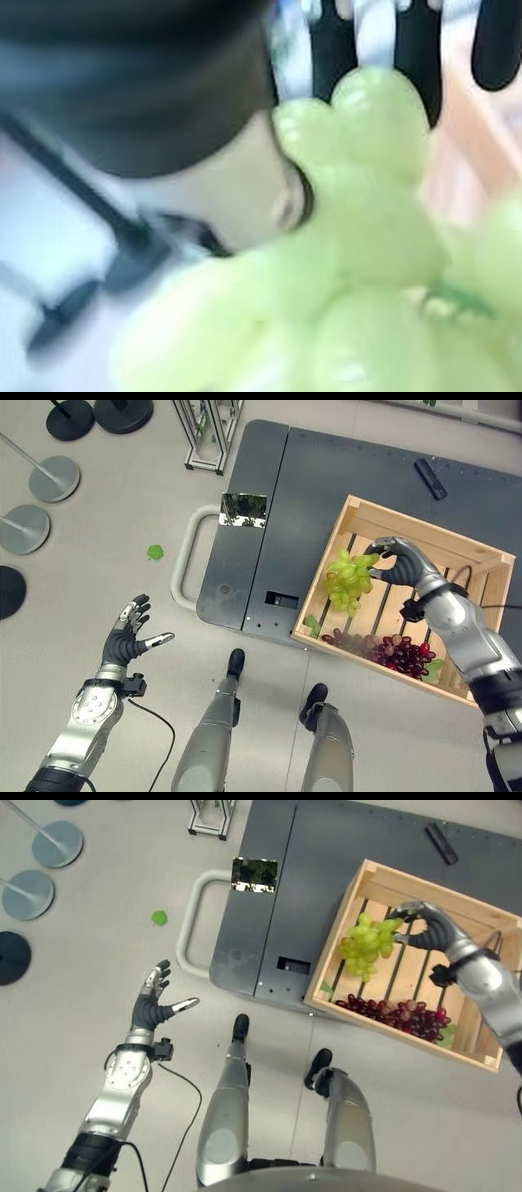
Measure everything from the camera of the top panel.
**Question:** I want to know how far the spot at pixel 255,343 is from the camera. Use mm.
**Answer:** approx. 131 mm

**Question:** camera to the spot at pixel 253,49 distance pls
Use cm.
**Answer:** approx. 6.9 cm

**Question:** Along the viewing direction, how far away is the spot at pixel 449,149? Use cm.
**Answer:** approx. 32.5 cm

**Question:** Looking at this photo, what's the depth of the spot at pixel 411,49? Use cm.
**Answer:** approx. 15.1 cm

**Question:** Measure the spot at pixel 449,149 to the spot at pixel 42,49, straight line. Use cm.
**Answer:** approx. 29.4 cm

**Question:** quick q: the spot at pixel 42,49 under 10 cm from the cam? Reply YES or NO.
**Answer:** YES

